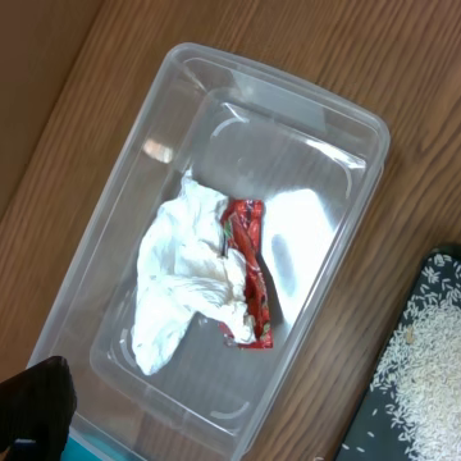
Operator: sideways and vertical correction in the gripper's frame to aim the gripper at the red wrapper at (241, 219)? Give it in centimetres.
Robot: Left 2.9 centimetres, down 8.2 centimetres
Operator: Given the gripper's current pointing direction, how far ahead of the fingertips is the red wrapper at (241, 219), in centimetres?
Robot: 28.5 centimetres
